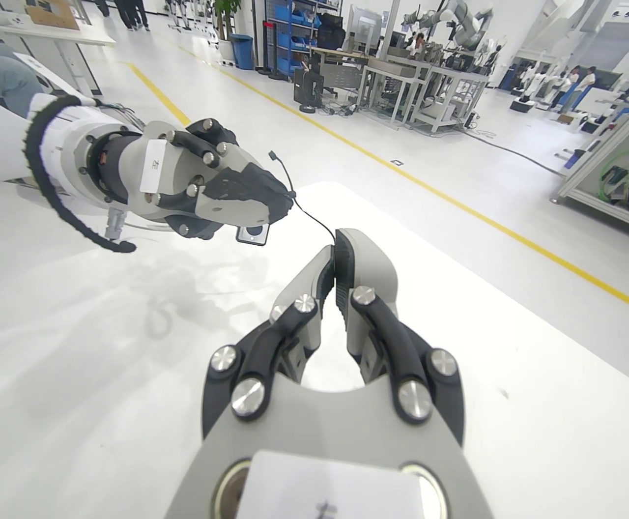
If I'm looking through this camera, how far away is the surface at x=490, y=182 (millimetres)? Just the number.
2514
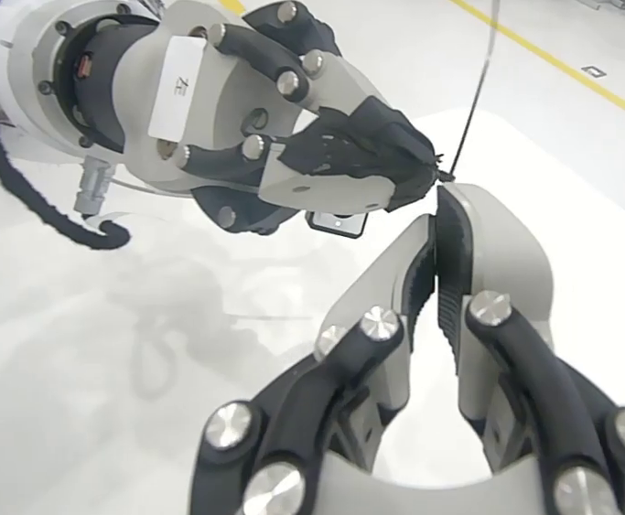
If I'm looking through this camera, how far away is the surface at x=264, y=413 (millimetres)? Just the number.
81
